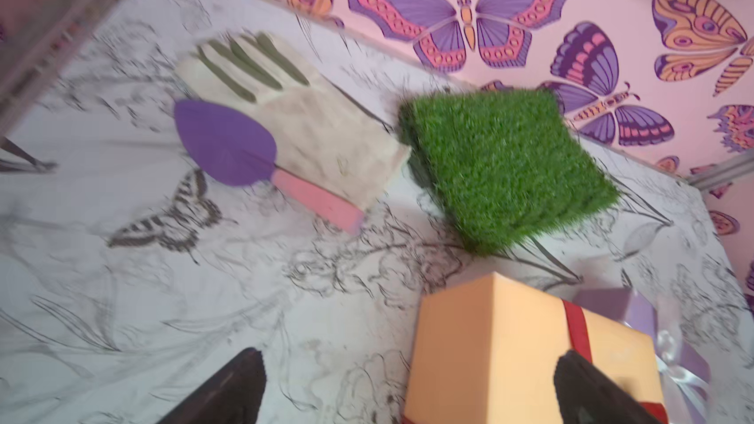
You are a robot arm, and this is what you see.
[INFO] fingertips → the purple trowel at column 225, row 144: 0.295 m
